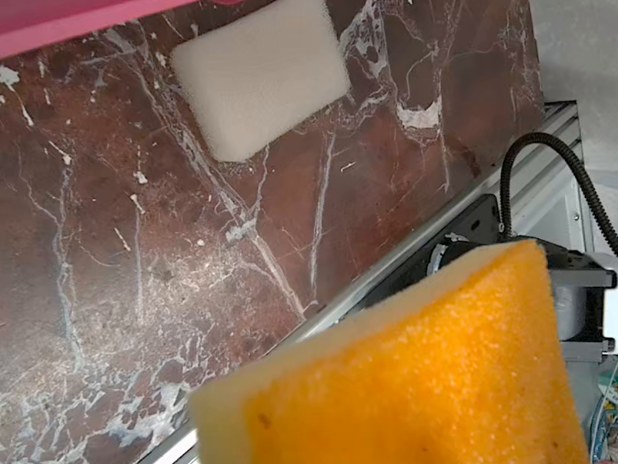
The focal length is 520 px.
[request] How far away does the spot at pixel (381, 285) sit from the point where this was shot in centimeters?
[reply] 45
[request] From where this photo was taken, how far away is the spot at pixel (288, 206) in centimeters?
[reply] 38
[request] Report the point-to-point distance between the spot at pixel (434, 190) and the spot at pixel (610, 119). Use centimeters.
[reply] 31
